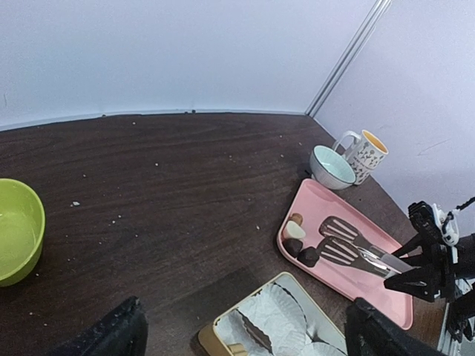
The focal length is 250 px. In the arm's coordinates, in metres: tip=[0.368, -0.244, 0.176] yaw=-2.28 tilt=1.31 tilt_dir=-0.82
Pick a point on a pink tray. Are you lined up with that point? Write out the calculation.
Pink tray: at (314, 202)
Spot straight below the gripper: below the picture
Gap right in the picture ≈ 0.207 m
Gap up in the picture ≈ 0.299 m
Picture right, in the arm's axes = (cos(yaw), sin(yaw)) = (cos(-2.28), sin(-2.28)) = (-0.651, -0.759)
Picture up, in the arm's axes = (-sin(yaw), cos(yaw)) = (0.759, -0.651)
Move = gap right × picture right + gap up × picture up = 0.207 × (-0.651, -0.759) + 0.299 × (0.759, -0.651) = (0.092, -0.352) m
Target = tip + move = (0.368, -0.244) + (0.092, -0.352) = (0.460, -0.596) m
Length of the move = √(0.092² + (-0.352)²) = 0.364 m
Lined up (within 0.02 m)? 0.364 ≥ 0.02, so no
